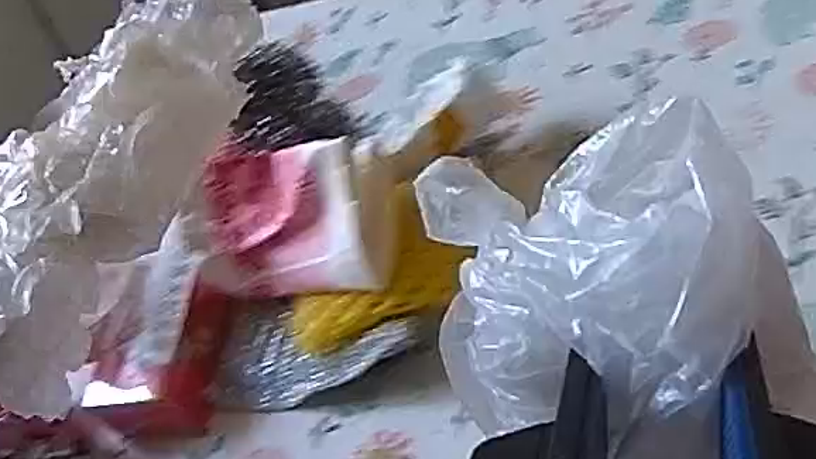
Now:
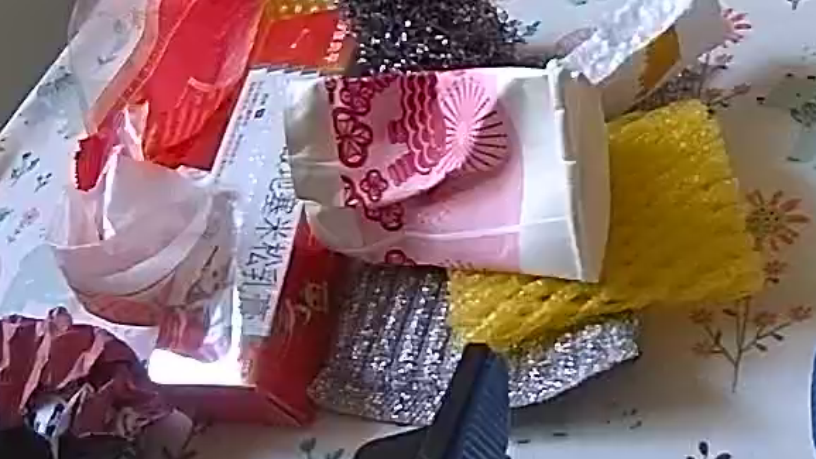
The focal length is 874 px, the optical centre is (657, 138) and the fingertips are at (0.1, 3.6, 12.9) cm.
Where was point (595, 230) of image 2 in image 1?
[382, 254]
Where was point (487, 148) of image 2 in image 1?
[306, 202]
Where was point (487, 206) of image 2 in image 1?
[310, 244]
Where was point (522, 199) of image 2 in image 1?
[330, 236]
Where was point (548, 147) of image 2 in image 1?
[339, 195]
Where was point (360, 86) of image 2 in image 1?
[225, 165]
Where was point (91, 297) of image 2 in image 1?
[35, 352]
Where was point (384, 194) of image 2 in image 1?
[244, 242]
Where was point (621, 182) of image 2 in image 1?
[407, 220]
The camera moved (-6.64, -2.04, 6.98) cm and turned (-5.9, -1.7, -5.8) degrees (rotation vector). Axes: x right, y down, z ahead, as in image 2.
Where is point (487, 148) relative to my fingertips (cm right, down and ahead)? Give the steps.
In image 1: (306, 202)
Lens distortion: too large to triangulate
Estimated depth ~ 19.8 cm
Right of the camera = (x - centre x) * depth / focal length = (487 - 657) * 19.8 / 874 = -3.9 cm
Down from the camera = (y - centre y) * depth / focal length = (148 - 138) * 19.8 / 874 = 0.2 cm
Offset = (right, down, depth) - fingertips = (-3.9, 0.2, 19.8) - (0.1, 3.6, 12.9) = (-4.0, -3.4, 6.9) cm
If I closed now, would that point be between the fingertips? no
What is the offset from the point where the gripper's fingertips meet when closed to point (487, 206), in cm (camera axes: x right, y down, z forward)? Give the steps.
In image 1: (310, 244)
Lens distortion: too large to triangulate
Estimated depth ~ 20.2 cm
Right of the camera = (x - centre x) * depth / focal length = (487 - 657) * 20.2 / 874 = -3.9 cm
Down from the camera = (y - centre y) * depth / focal length = (206 - 138) * 20.2 / 874 = 1.6 cm
Offset = (right, down, depth) - fingertips = (-3.9, 1.6, 20.2) - (0.1, 3.6, 12.9) = (-4.0, -2.0, 7.3) cm
If I closed now, would that point be between the fingertips? no
